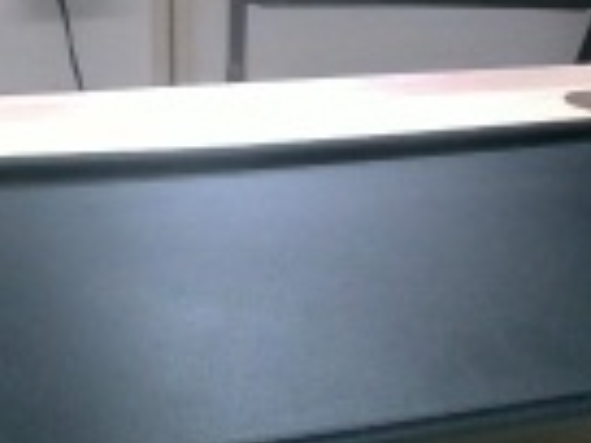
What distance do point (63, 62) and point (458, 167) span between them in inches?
48.84

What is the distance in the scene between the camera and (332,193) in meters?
0.392

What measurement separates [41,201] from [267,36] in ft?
3.997

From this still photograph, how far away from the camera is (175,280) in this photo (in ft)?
1.009

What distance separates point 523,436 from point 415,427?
0.029 meters

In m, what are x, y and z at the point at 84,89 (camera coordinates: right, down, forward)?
(-0.360, -0.226, 1.580)

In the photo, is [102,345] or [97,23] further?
[97,23]

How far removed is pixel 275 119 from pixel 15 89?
3.786 ft

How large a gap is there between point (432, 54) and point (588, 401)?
1451mm

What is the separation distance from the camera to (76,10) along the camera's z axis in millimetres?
1526

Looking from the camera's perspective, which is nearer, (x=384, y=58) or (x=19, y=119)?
(x=19, y=119)

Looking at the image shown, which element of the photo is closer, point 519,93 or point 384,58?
point 519,93

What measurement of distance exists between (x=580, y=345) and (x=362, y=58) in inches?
53.91

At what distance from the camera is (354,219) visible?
0.365m

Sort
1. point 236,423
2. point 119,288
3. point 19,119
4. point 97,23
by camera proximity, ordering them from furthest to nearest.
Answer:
point 97,23
point 19,119
point 119,288
point 236,423

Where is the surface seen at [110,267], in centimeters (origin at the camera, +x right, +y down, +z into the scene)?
(-6.2, 1.5, 31.6)

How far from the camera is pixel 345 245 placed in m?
0.342

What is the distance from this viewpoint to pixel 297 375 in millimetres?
261

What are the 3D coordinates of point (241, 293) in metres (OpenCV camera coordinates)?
(-0.018, 0.022, 0.302)

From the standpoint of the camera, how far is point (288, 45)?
61.72 inches

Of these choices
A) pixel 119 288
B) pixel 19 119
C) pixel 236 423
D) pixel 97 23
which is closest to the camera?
pixel 236 423

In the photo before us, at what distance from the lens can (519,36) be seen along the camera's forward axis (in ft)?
5.576

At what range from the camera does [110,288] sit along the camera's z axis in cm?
30.3
